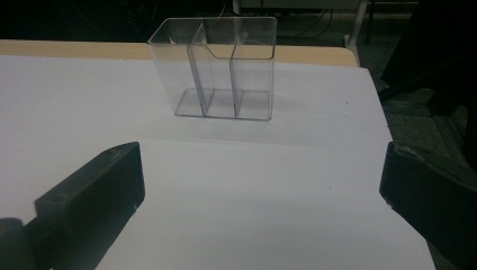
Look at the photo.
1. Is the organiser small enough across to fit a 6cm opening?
No.
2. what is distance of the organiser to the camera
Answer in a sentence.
It's 26.2cm away.
